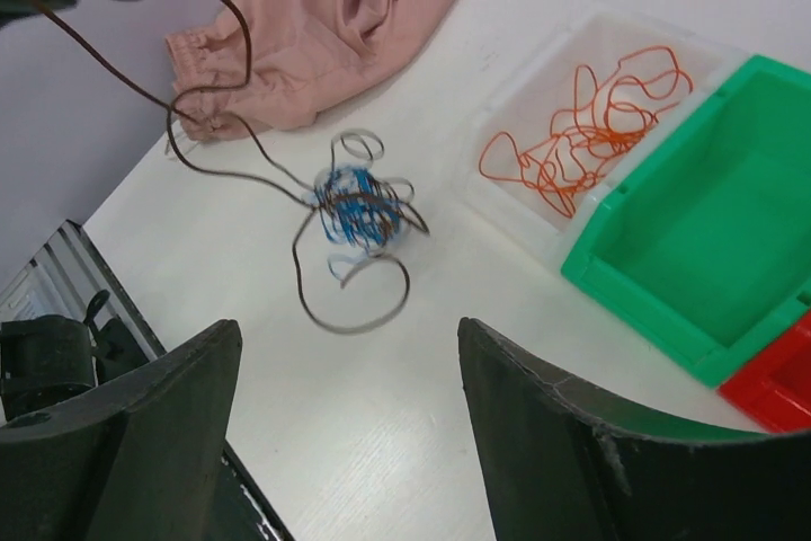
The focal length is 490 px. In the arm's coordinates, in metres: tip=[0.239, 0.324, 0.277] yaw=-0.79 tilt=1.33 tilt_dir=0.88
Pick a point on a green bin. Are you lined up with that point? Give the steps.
Green bin: pixel (710, 225)
Spot straight below the gripper: (485, 424)
Gap right in the image ≈ 0.181 m
Gap up in the image ≈ 0.133 m
Image right, in the arm's axes = (cos(yaw), sin(yaw)) = (cos(-0.79), sin(-0.79)) = (0.704, -0.710)
Image up, in the arm's axes = (-sin(yaw), cos(yaw)) = (0.710, 0.704)
Move = gap right * image right + gap up * image up = 0.181 * (0.704, -0.710) + 0.133 * (0.710, 0.704) = (0.222, -0.035) m
Goal = tip + move = (0.239, 0.324) + (0.222, -0.035) = (0.461, 0.289) m
Distance to move = sqrt(0.222^2 + (-0.035)^2) = 0.225 m
Lined up (within 0.02 m)? 0.225 >= 0.02, so no
